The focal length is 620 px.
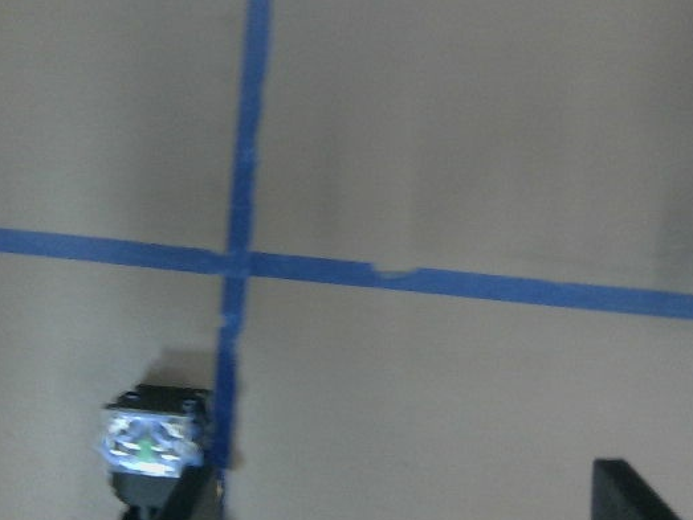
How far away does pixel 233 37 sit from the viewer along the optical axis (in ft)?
0.870

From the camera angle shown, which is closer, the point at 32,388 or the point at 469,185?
the point at 469,185

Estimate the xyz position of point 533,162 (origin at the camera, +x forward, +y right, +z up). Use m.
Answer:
(0.268, 0.082, 0.043)

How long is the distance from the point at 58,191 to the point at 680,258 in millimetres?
280

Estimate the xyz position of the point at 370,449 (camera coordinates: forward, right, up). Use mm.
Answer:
(291, 11, -89)

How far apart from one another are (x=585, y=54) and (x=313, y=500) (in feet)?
0.779

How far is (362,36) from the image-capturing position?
26.3 cm

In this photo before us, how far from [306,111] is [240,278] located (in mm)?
80

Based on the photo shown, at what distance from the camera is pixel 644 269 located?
0.894ft

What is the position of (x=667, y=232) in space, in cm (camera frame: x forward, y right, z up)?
(27.0, 14.2, 1.2)

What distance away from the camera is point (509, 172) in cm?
26.9

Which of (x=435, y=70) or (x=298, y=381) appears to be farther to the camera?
(x=298, y=381)

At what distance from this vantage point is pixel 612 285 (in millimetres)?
274

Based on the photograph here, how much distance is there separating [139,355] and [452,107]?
0.596 ft

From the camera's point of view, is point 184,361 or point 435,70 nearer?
point 435,70

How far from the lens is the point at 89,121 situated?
0.274m

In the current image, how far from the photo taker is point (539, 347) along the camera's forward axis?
0.280 metres

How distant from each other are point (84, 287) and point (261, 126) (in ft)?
0.365

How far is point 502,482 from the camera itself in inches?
11.45

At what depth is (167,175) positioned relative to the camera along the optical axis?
276mm

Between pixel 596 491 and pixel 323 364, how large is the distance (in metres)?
0.159
